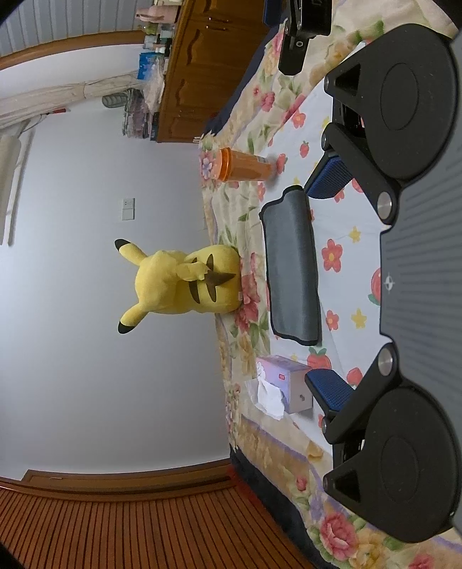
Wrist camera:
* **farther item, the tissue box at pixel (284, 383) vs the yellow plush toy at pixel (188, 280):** the yellow plush toy
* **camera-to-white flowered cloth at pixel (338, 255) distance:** 0.41 metres
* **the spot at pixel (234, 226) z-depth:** 0.92 metres
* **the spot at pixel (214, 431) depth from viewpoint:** 1.80 metres
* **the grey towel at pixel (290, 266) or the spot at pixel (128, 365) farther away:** the spot at pixel (128, 365)
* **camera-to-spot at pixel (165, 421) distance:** 1.69 metres
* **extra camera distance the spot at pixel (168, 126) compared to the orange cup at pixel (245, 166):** 1.13 metres
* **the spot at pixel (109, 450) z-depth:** 1.49 metres
